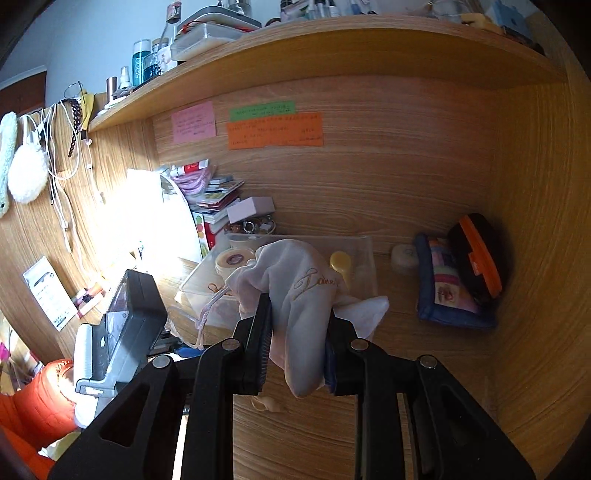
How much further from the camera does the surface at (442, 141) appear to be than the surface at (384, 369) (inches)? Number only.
8
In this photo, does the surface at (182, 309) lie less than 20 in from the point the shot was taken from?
yes
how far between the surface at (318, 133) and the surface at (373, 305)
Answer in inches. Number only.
13
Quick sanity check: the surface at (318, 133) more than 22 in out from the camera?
no
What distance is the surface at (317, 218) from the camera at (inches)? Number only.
17
